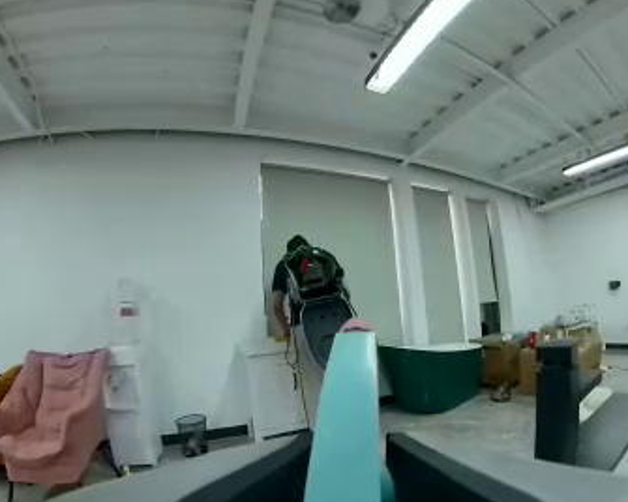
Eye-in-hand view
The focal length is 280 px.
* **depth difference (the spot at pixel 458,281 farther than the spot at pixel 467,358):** 1.06 meters
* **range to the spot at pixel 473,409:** 2.06 meters
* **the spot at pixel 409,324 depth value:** 3.02 meters
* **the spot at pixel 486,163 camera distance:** 3.62 meters
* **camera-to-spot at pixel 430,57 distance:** 2.02 meters
